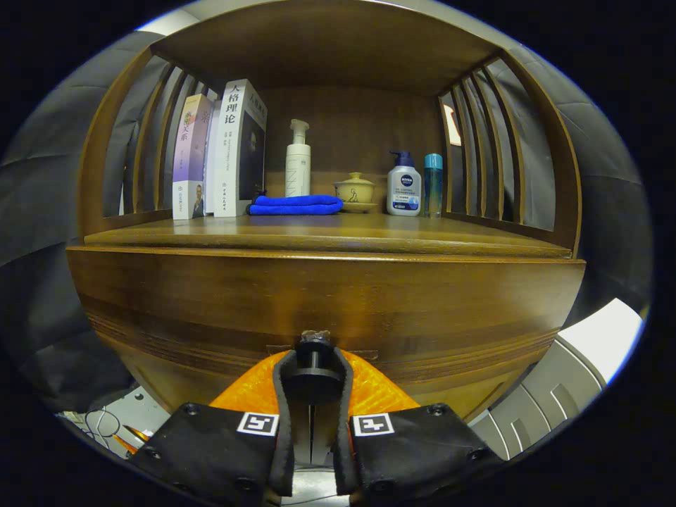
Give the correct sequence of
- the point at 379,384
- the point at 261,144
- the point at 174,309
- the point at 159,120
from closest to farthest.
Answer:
the point at 379,384 → the point at 174,309 → the point at 159,120 → the point at 261,144

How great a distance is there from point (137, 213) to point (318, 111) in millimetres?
429

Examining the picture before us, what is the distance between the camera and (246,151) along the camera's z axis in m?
0.307

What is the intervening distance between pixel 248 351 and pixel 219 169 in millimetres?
270

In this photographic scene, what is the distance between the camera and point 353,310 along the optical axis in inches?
6.17

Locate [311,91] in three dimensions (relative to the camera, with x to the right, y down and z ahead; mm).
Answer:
(-50, -436, 408)

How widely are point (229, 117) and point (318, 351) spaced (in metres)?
0.351

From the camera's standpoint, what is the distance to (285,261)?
0.487 feet

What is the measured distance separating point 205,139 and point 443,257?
14.58 inches

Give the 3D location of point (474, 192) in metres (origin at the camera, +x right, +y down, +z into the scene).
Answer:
(0.256, -0.131, 0.362)

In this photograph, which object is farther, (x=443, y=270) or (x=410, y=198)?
(x=410, y=198)

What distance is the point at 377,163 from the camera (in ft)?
1.500

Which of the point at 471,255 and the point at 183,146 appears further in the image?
the point at 183,146

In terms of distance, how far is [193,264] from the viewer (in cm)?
14.5

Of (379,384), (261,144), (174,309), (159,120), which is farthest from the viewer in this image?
(261,144)

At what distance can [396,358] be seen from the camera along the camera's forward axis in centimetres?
16.5

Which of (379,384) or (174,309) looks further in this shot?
(174,309)

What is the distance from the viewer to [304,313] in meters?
0.155

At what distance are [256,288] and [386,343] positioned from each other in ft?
0.354

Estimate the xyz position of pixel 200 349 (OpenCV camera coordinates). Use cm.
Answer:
(-11.6, 9.4, 15.5)

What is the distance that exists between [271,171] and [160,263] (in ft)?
1.223

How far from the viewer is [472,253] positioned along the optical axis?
15.9cm

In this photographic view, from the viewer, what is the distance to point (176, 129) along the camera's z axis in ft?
0.914
